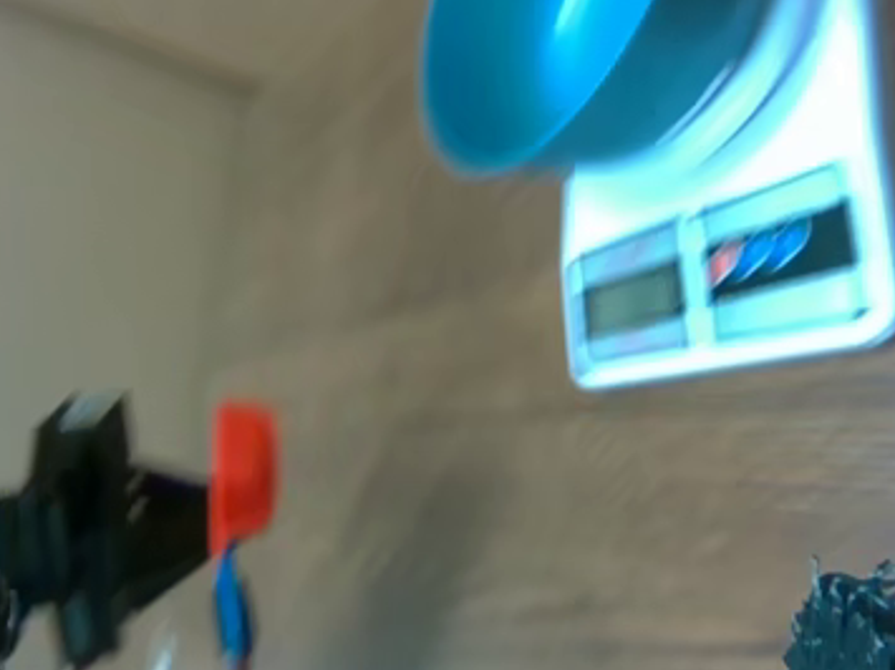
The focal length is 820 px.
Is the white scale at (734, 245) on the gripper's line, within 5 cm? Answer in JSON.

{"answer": false}

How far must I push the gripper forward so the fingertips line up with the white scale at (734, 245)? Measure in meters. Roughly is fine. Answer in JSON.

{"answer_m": 0.22}

